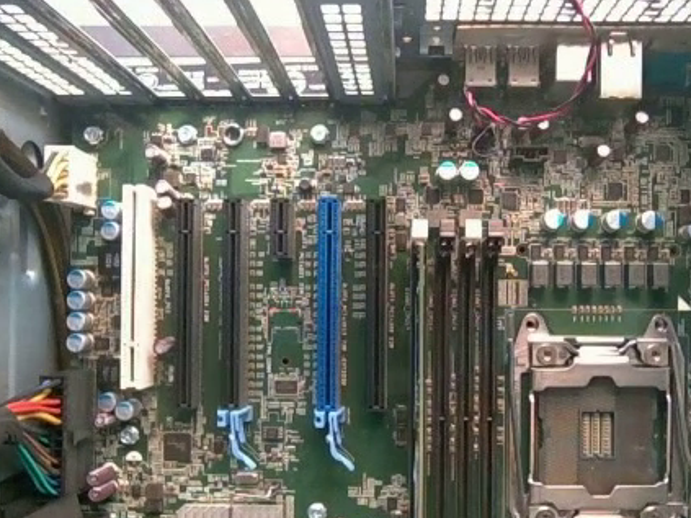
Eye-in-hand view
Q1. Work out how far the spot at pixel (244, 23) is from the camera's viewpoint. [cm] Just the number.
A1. 21.2

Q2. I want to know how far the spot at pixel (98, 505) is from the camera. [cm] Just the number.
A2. 28.4

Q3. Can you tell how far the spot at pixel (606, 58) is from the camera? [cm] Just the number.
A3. 24.9

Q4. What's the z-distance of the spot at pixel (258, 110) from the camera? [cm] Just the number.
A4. 29.1

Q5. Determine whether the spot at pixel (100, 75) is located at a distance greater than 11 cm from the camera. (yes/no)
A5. yes

